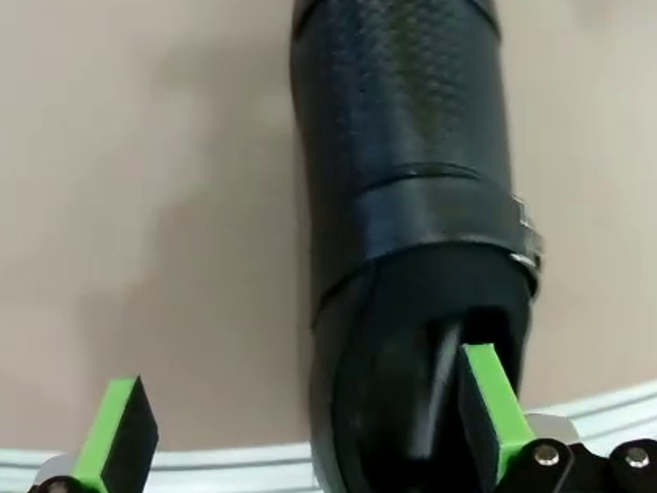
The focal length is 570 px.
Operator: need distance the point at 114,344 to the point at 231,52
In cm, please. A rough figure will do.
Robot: 13 cm
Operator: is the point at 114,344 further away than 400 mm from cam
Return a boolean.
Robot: false
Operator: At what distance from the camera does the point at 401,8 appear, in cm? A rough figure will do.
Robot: 18 cm
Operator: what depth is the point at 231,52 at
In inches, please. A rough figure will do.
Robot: 8 in
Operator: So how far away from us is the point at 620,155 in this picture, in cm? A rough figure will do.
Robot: 27 cm
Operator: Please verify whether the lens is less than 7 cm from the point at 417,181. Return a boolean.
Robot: false
